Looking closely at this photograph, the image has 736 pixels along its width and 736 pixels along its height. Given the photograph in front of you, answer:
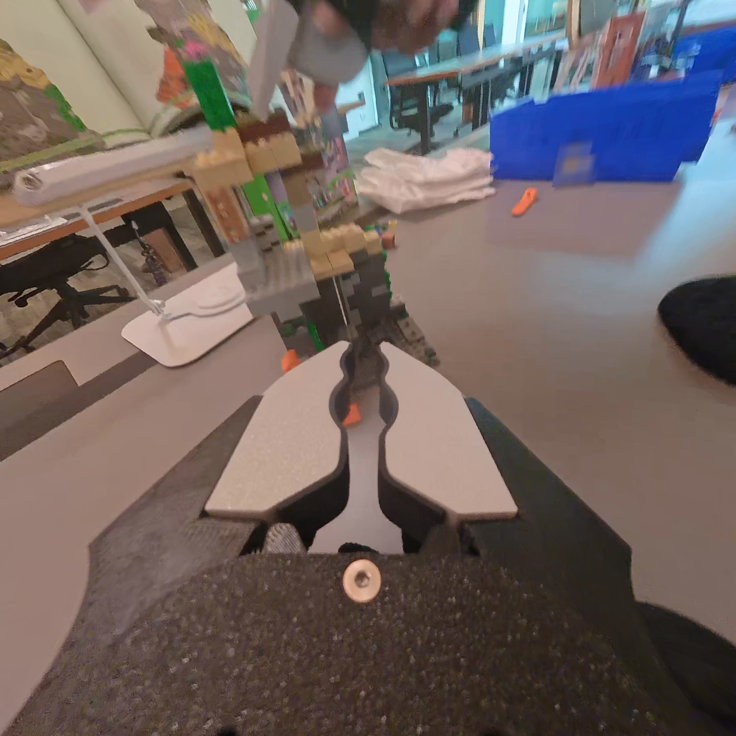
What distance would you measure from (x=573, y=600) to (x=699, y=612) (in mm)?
156

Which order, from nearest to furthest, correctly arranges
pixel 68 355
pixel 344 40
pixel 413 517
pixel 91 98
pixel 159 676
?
pixel 159 676
pixel 413 517
pixel 344 40
pixel 91 98
pixel 68 355

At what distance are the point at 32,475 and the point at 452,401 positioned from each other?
351 mm

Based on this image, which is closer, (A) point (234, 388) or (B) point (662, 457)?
(B) point (662, 457)

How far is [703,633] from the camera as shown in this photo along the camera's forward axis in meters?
0.12

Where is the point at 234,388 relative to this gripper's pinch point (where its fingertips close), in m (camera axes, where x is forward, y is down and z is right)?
(0.147, 0.028, -0.124)

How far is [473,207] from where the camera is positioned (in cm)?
50.1

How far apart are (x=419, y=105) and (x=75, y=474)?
3677 mm

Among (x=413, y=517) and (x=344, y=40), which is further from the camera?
(x=344, y=40)

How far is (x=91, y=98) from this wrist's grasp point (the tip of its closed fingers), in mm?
333

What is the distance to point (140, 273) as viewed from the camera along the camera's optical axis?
248.2 centimetres

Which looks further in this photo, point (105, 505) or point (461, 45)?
point (461, 45)

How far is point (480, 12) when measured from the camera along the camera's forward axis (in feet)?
13.04

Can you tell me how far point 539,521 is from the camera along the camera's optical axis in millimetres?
62

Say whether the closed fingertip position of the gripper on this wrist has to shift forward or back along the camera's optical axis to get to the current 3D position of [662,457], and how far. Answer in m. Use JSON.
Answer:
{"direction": "forward", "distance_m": 0.039}

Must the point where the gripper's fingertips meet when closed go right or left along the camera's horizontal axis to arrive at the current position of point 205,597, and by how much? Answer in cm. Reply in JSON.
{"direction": "left", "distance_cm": 2.3}

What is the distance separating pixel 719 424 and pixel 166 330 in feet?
1.66

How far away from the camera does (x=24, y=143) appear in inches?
9.30

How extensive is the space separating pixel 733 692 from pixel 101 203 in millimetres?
1881

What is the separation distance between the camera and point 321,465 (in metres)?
0.07

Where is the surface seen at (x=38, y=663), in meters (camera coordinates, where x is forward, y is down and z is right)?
(0.161, 0.155, -0.172)

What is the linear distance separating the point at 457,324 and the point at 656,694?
0.915ft

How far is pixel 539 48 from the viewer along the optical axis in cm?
353.6

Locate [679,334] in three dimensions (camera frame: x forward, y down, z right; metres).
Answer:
(0.237, -0.026, 0.239)

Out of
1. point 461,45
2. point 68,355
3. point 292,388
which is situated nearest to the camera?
point 292,388

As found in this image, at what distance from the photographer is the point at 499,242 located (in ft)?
1.33

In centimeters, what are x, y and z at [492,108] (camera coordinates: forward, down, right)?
(382.2, -321.5, 154.4)
